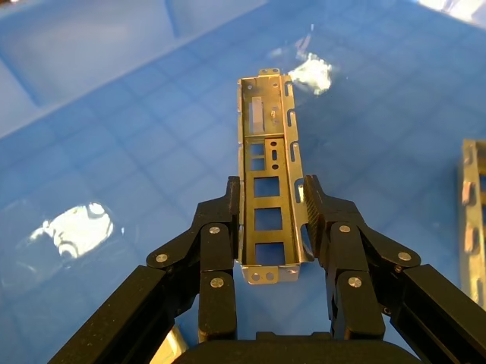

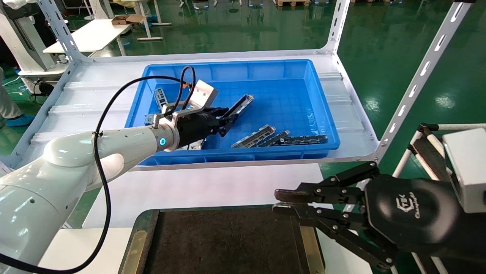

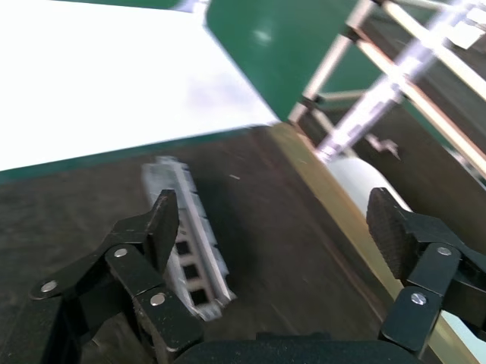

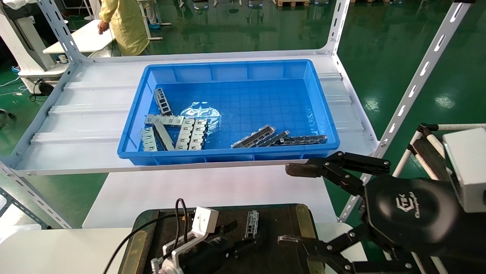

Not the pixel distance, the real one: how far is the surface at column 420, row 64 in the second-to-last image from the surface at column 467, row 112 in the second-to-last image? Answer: ~19.9 in
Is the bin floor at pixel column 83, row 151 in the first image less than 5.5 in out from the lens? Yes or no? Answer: no
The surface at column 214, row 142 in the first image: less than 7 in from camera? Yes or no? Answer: no
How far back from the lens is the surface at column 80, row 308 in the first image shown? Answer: It's roughly 6.6 in from the lens.
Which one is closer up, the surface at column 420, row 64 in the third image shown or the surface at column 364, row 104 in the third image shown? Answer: It looks like the surface at column 420, row 64 in the third image shown is nearer.
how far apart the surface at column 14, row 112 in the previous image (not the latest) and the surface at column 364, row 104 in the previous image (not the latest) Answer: It's about 17.5 in.
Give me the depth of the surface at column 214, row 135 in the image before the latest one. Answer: Close to 14.0 in.
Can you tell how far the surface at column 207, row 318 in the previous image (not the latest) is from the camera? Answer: I'd estimate 9.5 in.
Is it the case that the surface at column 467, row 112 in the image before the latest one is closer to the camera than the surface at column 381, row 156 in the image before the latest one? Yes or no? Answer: yes
